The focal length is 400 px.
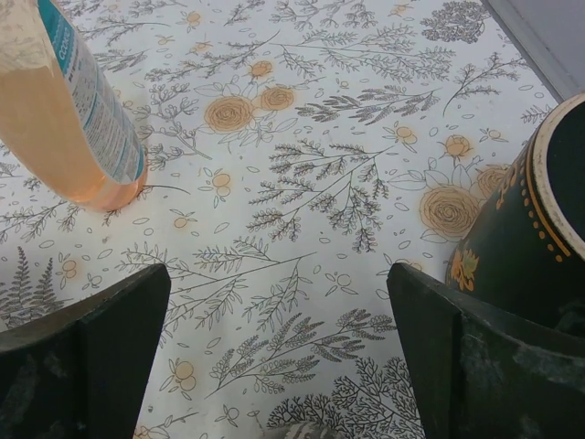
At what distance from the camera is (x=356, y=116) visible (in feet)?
1.005

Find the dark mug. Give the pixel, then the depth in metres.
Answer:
(584,210), 0.157 metres

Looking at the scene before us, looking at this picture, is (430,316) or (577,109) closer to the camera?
(430,316)

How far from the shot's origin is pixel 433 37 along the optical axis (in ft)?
1.137

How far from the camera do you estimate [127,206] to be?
27.7 cm

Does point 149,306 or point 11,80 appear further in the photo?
point 11,80

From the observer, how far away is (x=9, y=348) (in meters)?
0.068

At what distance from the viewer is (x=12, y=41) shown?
0.166 m

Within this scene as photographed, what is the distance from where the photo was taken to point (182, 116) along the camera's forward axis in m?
0.319

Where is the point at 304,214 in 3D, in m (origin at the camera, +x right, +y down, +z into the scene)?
(0.008, -0.003, 0.265)

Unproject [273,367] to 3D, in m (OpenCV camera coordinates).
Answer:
(-0.011, 0.082, 0.218)

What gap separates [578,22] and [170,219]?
37.8 cm

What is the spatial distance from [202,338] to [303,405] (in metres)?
0.068

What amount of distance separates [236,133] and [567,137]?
21.6cm

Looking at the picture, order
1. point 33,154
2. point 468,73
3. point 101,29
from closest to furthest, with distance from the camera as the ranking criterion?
point 33,154 → point 468,73 → point 101,29

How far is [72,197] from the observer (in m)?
0.245

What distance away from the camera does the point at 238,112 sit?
0.317 metres

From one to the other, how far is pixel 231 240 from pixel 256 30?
0.717ft
